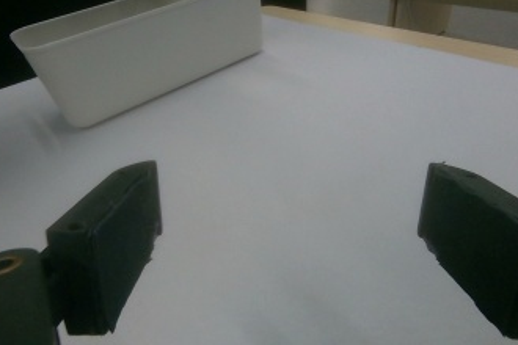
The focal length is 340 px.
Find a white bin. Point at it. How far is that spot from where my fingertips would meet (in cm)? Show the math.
Where the fingertips would meet: at (285, 176), depth ~ 11.2 cm
White bin: at (116, 52), depth ~ 34.7 cm
Forward = object depth - fingertip depth = 34.7 - 11.2 = 23.5 cm
Right of the fingertips ~ -15.3 cm
Down from the fingertips ~ -11.3 cm
Distance = sqrt(forward**2 + right**2 + down**2) = sqrt(23.5**2 + (-15.3)**2 + (-11.3)**2) = 30.2 cm
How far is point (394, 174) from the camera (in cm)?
25.5
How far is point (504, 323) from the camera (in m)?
0.072
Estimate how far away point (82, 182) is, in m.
0.297
